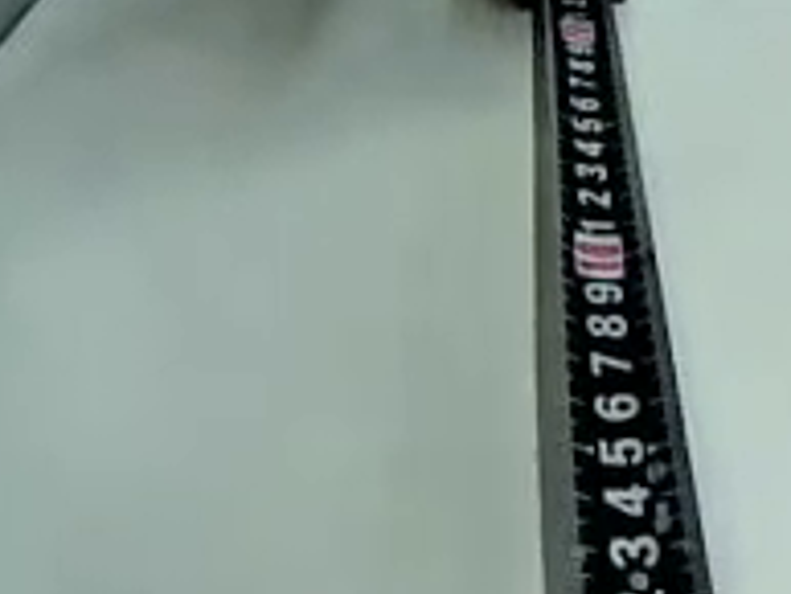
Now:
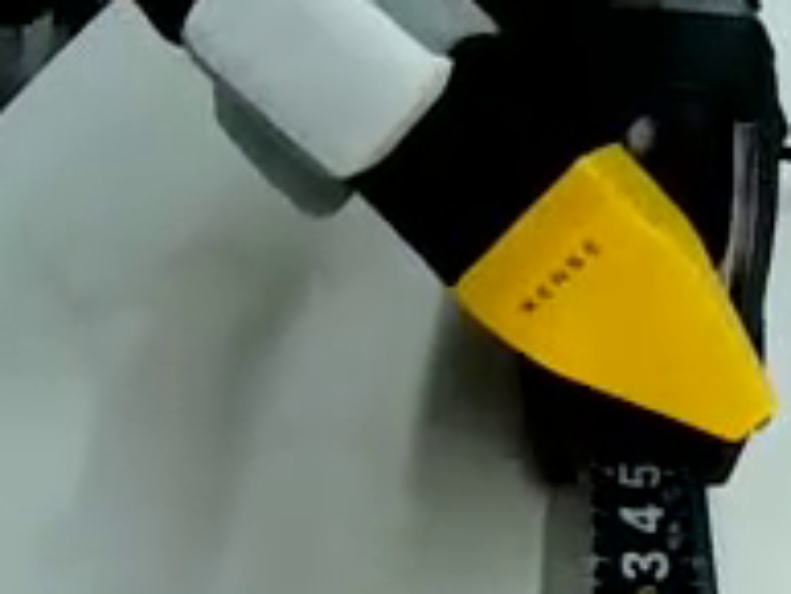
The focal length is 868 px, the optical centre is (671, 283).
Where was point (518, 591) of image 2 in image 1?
[507, 52]
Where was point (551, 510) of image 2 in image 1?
[524, 22]
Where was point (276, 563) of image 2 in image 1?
[361, 62]
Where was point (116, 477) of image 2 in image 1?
[250, 53]
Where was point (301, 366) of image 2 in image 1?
out of view
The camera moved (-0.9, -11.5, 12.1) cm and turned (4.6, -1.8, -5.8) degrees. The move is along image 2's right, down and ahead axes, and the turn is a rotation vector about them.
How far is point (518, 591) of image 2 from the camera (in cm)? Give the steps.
In image 1: (507, 52)
Lens distortion: too large to triangulate
Estimated depth ≈ 15.4 cm
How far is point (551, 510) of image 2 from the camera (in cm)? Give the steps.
In image 1: (524, 22)
Lens distortion: too large to triangulate
Estimated depth ≈ 16.8 cm
